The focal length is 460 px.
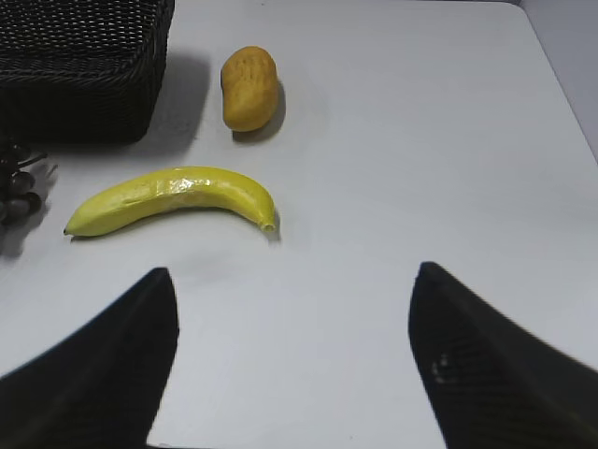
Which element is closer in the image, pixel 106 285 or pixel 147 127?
pixel 106 285

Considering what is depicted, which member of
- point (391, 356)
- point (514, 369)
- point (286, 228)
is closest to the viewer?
point (514, 369)

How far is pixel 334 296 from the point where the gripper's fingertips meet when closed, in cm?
25.5

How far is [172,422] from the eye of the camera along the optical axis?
0.315 metres

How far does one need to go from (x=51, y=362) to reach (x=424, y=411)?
29.1 cm

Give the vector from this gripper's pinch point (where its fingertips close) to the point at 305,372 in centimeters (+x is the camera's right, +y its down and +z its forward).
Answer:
(0.4, 9.4, 21.2)

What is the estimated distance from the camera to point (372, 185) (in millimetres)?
442

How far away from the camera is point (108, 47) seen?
0.541 metres

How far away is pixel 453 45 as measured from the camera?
0.580 meters

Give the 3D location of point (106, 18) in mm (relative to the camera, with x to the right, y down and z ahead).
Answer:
(-219, -214, 523)

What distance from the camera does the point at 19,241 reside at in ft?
1.366

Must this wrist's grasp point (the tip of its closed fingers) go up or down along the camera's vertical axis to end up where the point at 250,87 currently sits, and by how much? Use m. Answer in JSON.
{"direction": "up", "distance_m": 0.144}

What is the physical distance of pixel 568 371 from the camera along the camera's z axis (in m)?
0.072

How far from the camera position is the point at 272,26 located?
621 mm

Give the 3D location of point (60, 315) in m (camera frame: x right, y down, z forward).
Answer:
(-0.192, 0.086, 0.369)

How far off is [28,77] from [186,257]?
7.88 inches

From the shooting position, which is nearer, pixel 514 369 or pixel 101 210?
pixel 514 369

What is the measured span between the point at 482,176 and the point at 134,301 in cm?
40.8

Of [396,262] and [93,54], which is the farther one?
[93,54]

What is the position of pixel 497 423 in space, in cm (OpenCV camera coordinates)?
(3.2, 3.6, 7.6)

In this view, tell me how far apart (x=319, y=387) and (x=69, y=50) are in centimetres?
47.8

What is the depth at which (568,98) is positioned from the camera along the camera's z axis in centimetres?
51.1

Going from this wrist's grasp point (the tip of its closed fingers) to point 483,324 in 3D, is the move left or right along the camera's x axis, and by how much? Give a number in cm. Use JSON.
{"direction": "right", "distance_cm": 3.6}

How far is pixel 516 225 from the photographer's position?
0.407m

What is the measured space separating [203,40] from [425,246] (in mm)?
404

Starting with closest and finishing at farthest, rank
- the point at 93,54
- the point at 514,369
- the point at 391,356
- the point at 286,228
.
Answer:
the point at 514,369 < the point at 391,356 < the point at 286,228 < the point at 93,54

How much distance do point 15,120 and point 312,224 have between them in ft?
0.996
